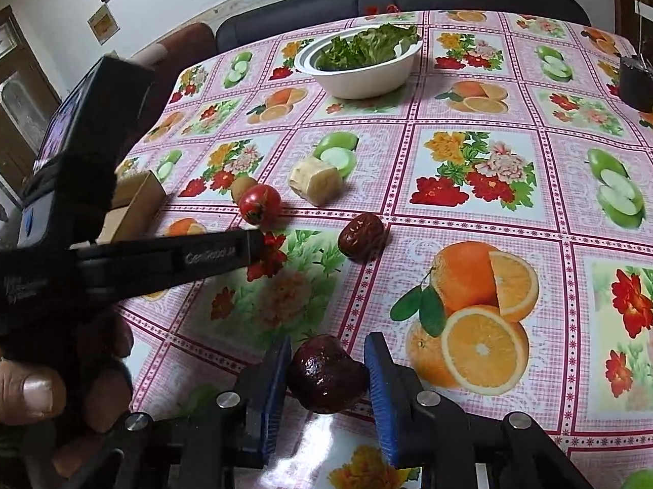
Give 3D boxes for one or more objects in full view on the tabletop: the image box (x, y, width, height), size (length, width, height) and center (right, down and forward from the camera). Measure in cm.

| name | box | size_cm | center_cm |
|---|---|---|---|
| small brown fruit | [338, 212, 47, 50] | [2.9, 2.0, 1.5] | [2.2, -0.3, 19.0] |

